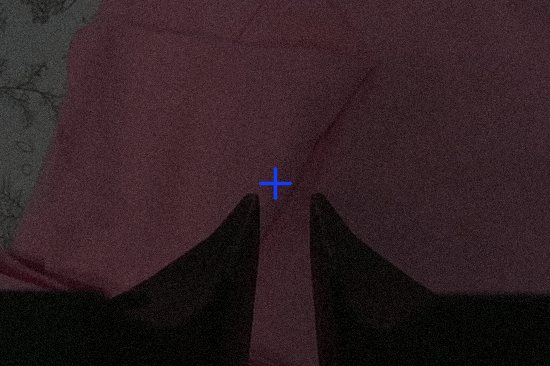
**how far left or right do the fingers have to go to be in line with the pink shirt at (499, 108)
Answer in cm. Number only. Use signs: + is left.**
-7.9

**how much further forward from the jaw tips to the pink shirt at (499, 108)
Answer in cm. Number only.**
4.9

